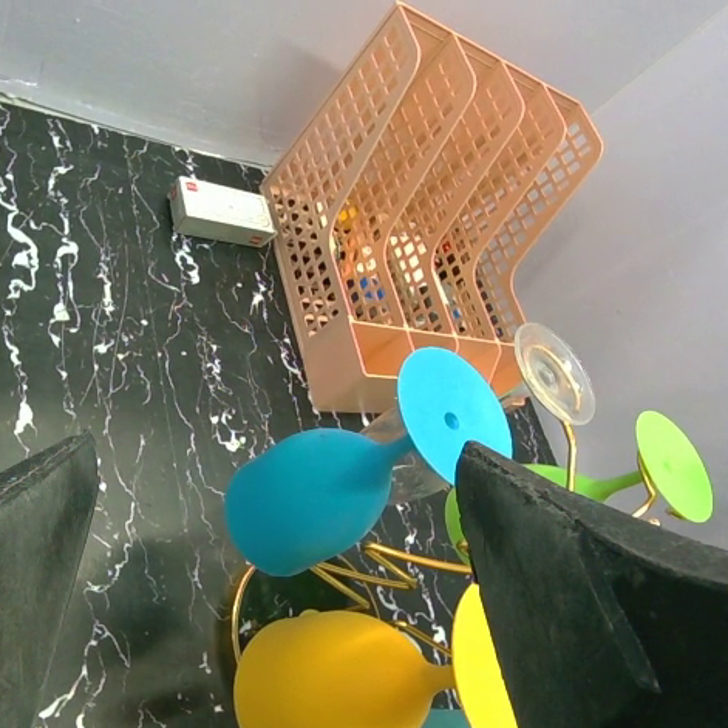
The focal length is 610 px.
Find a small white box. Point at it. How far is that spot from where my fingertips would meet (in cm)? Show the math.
Where the fingertips would meet: pixel (273, 452), depth ≈ 14.9 cm
Small white box: pixel (207, 209), depth ≈ 66.2 cm
Forward = object depth − fingertip depth = 66.2 − 14.9 = 51.3 cm
Right of the fingertips ≈ -7.8 cm
Down from the fingertips ≈ -20.0 cm
Straight-line distance = √(forward² + right² + down²) = √(51.3² + (-7.8)² + (-20.0)²) = 55.6 cm
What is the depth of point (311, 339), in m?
0.67
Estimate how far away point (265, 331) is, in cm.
67.1
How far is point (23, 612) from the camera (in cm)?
10.7
